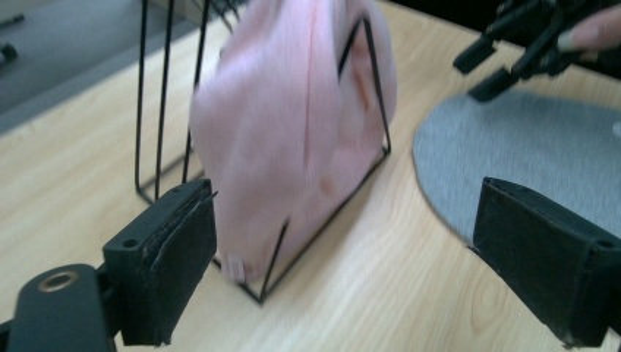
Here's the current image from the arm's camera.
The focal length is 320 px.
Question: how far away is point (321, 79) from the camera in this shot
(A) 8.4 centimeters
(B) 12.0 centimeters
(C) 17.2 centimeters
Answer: B

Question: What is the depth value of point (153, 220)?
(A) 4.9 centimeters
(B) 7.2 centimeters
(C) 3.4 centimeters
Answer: B

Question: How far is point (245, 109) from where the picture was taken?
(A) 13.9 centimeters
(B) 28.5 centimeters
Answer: A

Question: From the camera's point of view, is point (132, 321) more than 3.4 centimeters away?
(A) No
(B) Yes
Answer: B

